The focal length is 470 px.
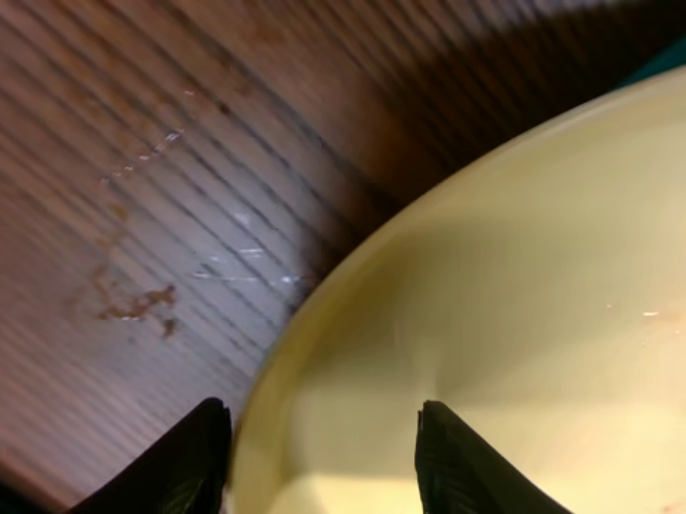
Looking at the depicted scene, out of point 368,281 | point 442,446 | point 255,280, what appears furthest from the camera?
point 255,280

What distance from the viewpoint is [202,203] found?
114 millimetres

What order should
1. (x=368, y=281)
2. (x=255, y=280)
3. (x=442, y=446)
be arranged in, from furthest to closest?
1. (x=255, y=280)
2. (x=368, y=281)
3. (x=442, y=446)

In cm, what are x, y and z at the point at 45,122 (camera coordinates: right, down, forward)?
(-7.3, -3.3, 10.9)

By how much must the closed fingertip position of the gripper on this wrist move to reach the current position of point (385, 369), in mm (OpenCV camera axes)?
(15, -8, 13)

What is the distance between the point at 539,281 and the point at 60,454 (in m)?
0.168

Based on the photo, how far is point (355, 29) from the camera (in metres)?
0.093

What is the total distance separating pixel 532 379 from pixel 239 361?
77mm

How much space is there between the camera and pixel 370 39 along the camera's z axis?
0.308 feet

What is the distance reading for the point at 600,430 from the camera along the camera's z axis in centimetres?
11.3

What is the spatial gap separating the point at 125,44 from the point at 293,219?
0.054 metres

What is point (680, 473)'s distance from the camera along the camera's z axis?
117 mm

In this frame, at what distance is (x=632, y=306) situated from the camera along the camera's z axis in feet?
0.332

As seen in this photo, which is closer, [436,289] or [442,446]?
[442,446]

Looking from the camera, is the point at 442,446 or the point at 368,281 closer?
the point at 442,446

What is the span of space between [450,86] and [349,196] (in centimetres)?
3.2

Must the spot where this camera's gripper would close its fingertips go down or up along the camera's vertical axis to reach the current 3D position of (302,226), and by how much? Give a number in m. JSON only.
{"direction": "up", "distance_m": 0.042}

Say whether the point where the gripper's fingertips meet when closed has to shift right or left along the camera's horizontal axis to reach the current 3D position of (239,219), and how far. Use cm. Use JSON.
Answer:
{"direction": "left", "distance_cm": 2.1}

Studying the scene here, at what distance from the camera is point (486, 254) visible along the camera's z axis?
97 millimetres

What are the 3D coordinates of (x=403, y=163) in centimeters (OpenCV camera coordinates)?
(1.3, -2.1, 10.4)

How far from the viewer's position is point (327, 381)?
0.109 metres

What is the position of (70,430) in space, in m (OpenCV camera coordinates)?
(-0.094, 0.060, 0.154)

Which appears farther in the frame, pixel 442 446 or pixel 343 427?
pixel 343 427

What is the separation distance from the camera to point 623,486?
11.9 cm

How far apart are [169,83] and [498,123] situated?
0.072 meters

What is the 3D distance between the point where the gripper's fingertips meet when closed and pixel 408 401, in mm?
26

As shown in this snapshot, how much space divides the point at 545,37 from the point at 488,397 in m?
0.078
